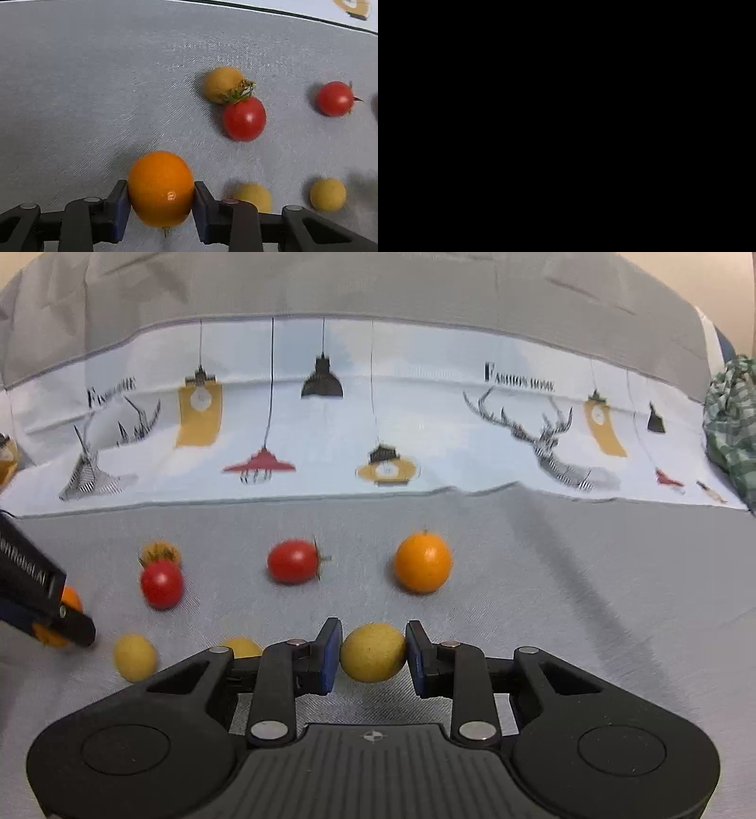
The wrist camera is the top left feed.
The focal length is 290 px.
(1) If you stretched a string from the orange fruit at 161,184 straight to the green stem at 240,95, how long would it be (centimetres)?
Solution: 9
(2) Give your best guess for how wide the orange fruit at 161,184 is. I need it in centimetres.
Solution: 3
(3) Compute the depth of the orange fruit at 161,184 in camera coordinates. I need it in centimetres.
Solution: 13
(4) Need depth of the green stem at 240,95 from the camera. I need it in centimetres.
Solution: 19
